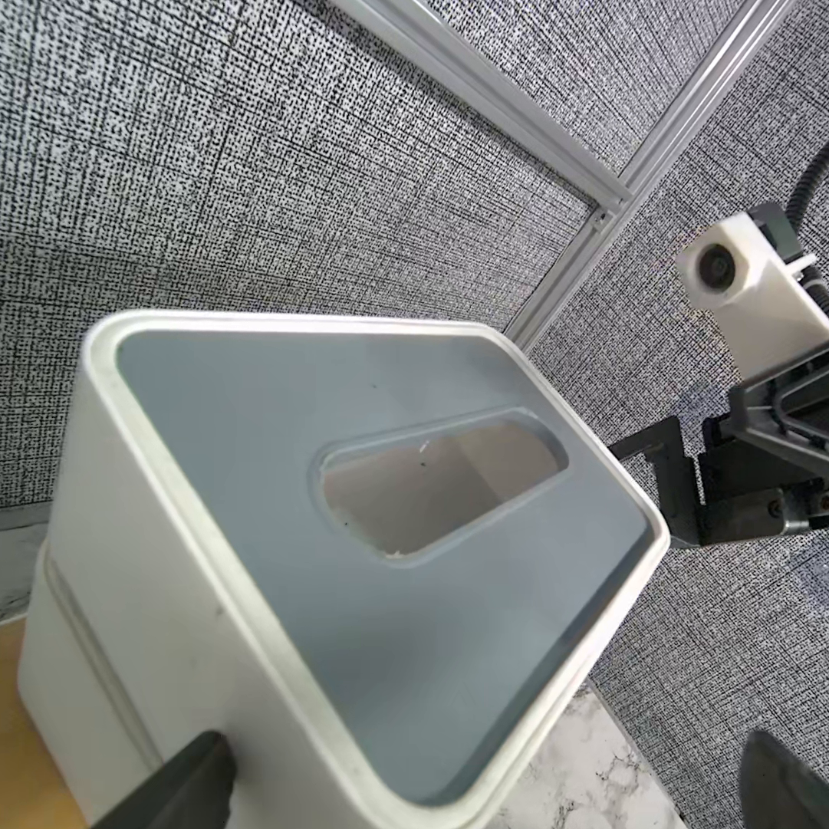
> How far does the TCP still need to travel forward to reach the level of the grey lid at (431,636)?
Roughly 0.7in.
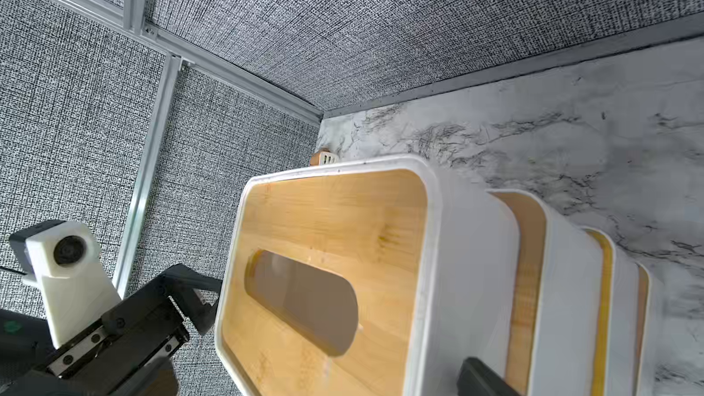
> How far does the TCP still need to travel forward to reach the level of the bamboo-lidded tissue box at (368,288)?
Roughly 1.1in.
